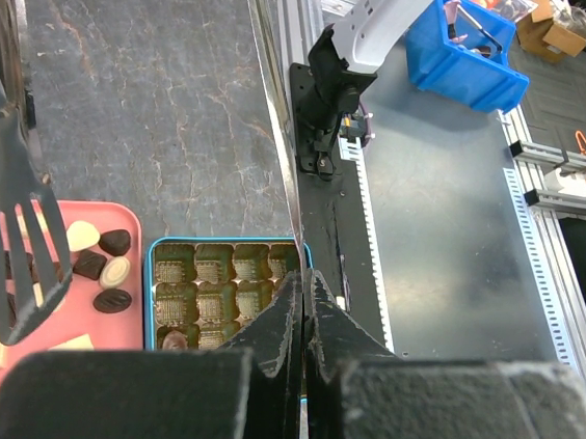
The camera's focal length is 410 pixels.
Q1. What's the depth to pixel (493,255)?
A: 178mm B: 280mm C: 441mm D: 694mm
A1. D

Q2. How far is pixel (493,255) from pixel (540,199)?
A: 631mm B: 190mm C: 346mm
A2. B

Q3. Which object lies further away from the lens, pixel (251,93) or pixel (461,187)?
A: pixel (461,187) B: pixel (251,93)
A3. A

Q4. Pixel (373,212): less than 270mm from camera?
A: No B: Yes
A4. A

